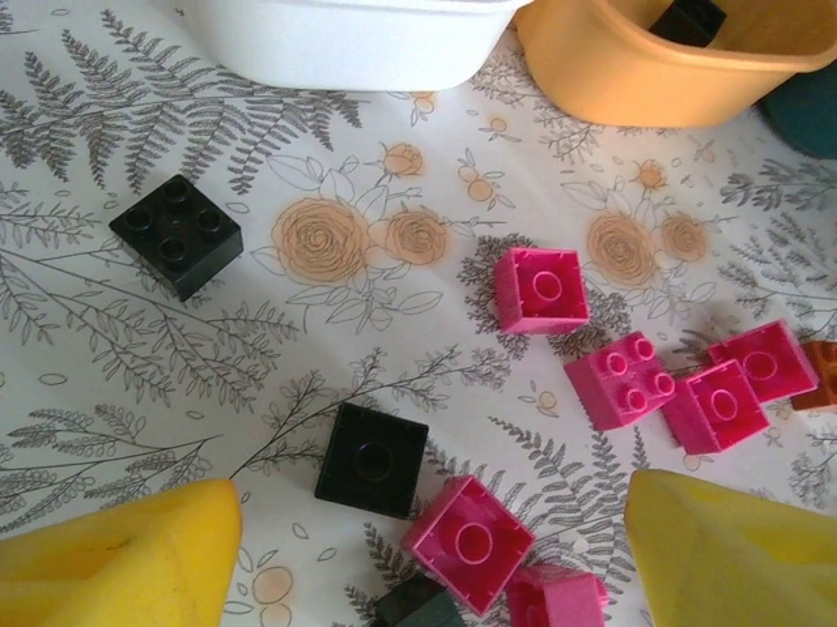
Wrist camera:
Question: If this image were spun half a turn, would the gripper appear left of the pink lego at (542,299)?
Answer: No.

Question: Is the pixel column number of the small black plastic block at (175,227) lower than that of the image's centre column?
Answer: Yes.

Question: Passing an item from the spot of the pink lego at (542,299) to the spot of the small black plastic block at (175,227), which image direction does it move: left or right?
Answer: Left.

